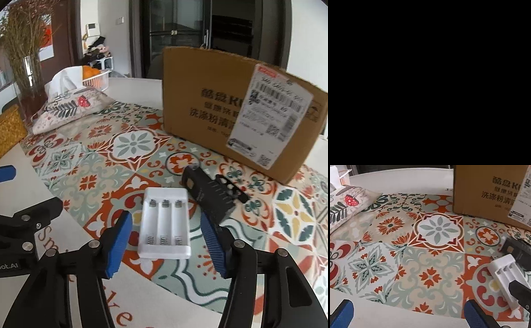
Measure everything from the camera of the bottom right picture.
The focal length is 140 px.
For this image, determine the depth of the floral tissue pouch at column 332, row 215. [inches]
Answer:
9 in
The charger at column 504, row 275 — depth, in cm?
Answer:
17 cm
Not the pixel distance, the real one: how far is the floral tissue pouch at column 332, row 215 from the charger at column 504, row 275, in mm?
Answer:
334 mm
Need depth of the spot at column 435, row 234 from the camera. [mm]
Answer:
240 mm
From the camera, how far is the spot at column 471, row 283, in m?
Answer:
0.18 m
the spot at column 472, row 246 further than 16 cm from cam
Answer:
Yes
